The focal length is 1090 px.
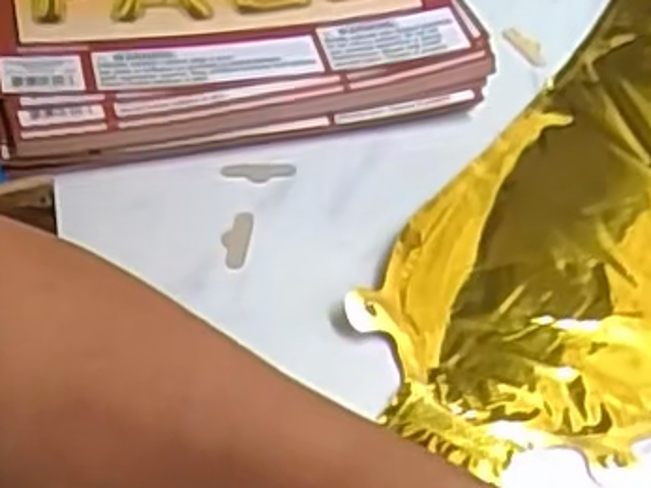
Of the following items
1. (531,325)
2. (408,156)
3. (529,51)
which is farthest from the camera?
(529,51)

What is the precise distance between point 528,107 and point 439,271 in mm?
114

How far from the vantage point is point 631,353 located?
37.7 cm

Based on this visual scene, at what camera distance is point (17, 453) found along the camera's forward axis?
0.806 feet

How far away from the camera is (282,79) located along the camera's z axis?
1.441ft

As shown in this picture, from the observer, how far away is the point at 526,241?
0.403 meters

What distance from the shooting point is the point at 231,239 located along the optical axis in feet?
1.287

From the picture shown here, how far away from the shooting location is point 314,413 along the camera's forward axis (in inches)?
9.65

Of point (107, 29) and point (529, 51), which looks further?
point (529, 51)

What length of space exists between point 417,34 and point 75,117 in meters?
0.145

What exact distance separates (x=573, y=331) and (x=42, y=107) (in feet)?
0.673

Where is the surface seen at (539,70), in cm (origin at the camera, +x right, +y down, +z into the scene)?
(8.8, -7.2, 48.6)

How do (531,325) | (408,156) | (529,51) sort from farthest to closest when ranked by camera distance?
(529,51)
(408,156)
(531,325)

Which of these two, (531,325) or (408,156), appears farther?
(408,156)

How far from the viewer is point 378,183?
16.63 inches

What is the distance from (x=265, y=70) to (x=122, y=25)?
0.204 feet

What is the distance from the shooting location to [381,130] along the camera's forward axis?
0.443 meters

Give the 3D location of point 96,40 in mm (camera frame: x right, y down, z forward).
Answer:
(-93, -82, 439)

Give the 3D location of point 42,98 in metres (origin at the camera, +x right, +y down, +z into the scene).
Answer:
(-0.107, -0.055, 0.406)

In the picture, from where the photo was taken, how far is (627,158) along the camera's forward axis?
1.463ft

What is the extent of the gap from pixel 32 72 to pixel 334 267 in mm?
141

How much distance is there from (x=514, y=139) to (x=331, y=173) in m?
0.074
